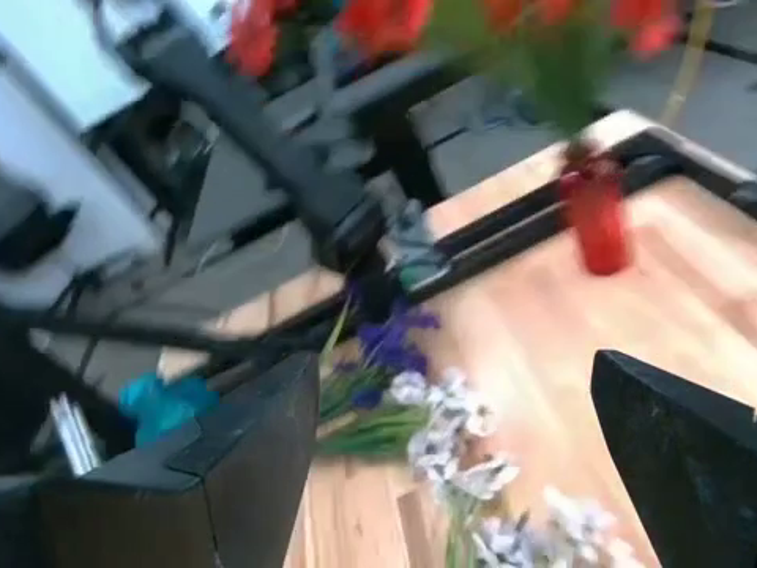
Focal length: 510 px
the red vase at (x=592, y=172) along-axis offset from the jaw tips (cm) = 36
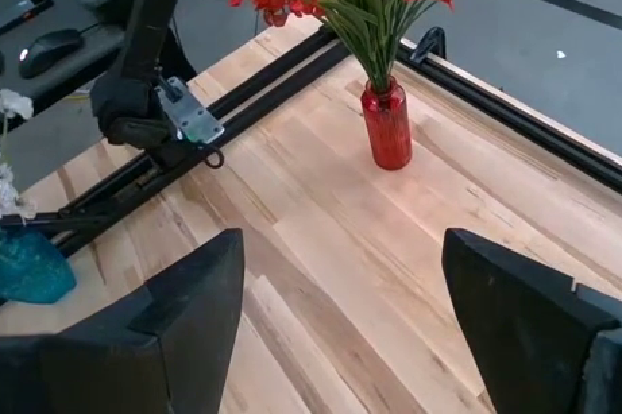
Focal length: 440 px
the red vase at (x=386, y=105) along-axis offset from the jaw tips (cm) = 39
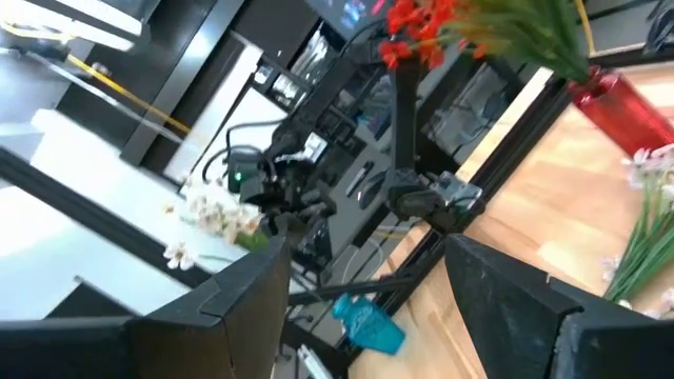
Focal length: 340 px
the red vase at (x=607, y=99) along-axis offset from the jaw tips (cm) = 29
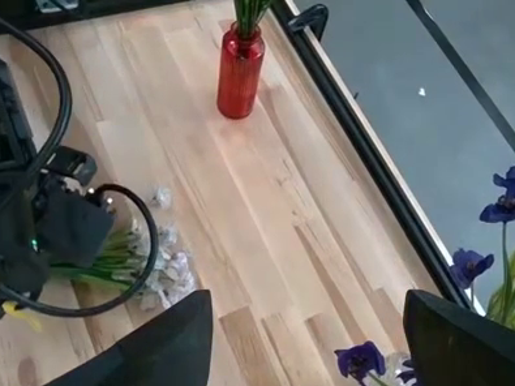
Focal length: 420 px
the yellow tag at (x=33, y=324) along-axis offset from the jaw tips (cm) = 28
